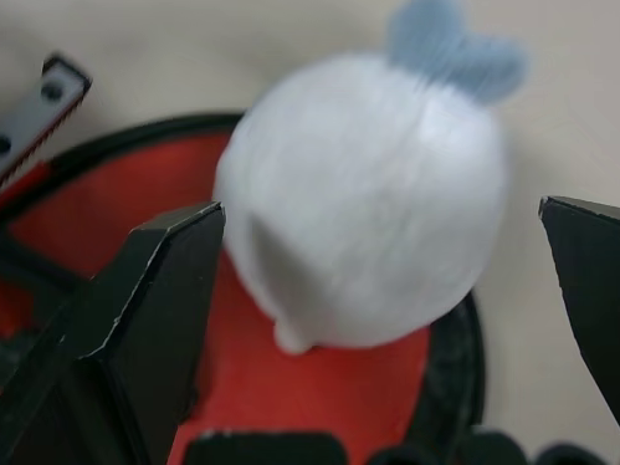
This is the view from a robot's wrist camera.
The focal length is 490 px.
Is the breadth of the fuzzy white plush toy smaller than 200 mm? yes
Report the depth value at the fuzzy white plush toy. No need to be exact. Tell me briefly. Estimated at 100 mm.
